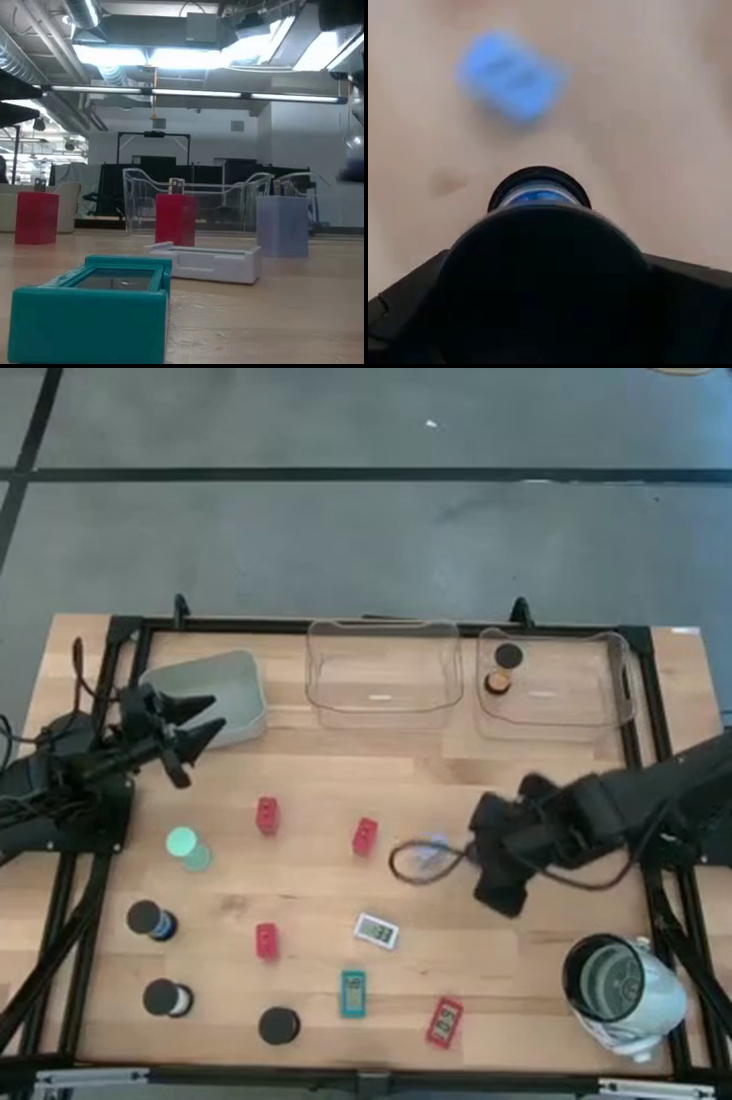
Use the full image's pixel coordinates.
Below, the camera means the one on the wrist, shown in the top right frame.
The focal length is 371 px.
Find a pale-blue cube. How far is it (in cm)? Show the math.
Pixel: (512, 74)
Edges: (468, 50), (551, 105)
Size in the image = √((551 - 468)² + (105 - 50)²) = 100 px
Physical size ≈ 6.4 cm
Depth = focal length · physical size / size in the image = 371 · 6.4 / 100 = 23.7 cm
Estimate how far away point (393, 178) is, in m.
0.243
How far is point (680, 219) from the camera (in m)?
0.242
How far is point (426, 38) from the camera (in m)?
0.241
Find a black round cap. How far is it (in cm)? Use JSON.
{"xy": [537, 283], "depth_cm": 7.5}
